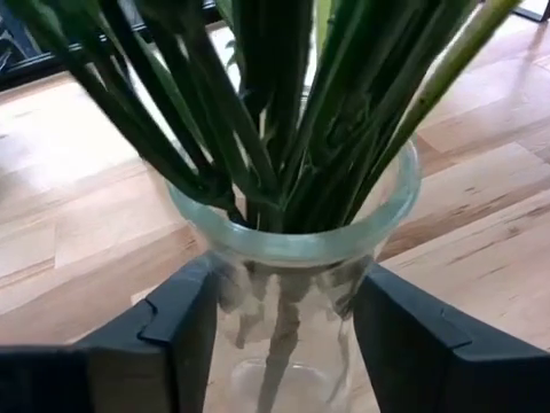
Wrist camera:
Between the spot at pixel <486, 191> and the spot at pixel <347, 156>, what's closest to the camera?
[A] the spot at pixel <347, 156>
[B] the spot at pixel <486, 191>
A
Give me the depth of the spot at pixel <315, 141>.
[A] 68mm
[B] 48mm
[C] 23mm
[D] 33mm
A
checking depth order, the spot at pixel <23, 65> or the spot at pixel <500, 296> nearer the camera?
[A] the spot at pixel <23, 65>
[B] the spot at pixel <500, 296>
B
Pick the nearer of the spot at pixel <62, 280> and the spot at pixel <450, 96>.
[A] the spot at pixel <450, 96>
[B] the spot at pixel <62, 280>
B
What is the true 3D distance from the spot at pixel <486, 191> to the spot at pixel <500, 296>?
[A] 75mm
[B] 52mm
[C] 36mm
A
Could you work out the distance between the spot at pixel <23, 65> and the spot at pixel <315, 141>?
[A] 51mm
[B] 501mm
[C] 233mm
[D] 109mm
B
